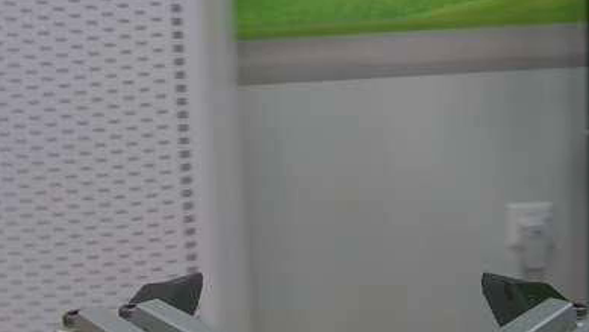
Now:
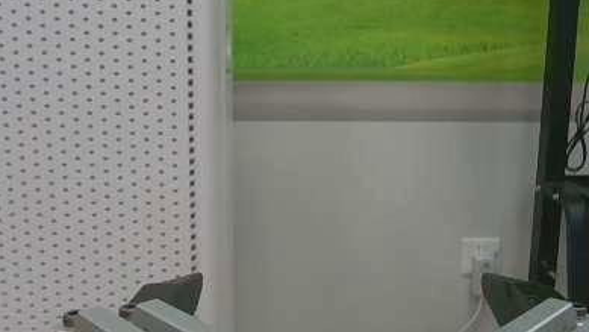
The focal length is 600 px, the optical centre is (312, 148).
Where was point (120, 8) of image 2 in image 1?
out of view
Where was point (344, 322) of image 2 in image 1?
[379, 309]
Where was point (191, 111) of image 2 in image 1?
[175, 1]
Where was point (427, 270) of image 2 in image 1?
[470, 244]
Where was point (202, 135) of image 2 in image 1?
[189, 31]
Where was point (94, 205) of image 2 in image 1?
[67, 120]
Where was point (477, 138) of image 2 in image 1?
[515, 89]
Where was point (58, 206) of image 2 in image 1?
[25, 124]
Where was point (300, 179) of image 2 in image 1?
[320, 147]
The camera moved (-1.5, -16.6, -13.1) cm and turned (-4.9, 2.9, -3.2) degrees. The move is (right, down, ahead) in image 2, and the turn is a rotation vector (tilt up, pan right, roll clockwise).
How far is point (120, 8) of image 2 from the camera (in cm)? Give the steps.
In image 1: out of view, so can't triangulate
Depth by eye ≈ 69.5 cm
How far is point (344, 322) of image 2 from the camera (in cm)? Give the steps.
In image 1: (379, 309)
Lens distortion: small
Without the rotation = (379, 309) rotated by (4.9, -2.9, 3.2) degrees = (340, 257)
Parallax in y = 257 - 322 = -65 px
Pixels from centre = 257 - 148 = 109 px
Depth = (focal length × move down - pixels from centre × move ahead) / parallax = (600 × (-16.6) - 109 × (-13.1)) / (-65) = (-9960 - (-1427.9)) / (-65) = -8532.1 / (-65) = 131.3 cm
